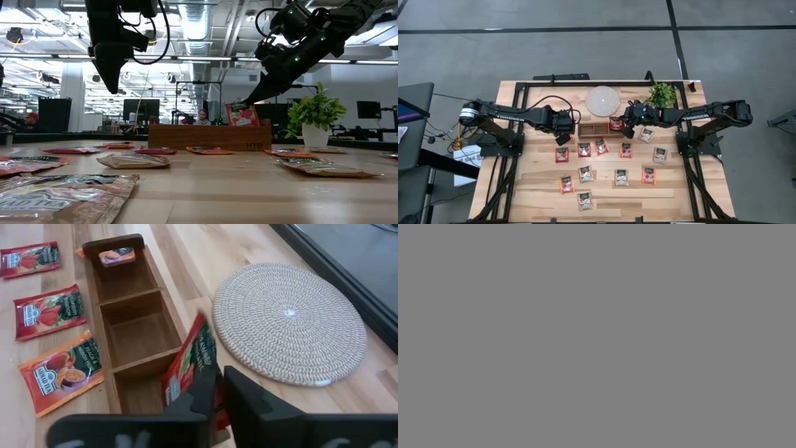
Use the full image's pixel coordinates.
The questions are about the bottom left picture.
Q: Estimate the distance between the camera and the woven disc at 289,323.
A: 0.257 m
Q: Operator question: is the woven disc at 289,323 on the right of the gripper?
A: yes
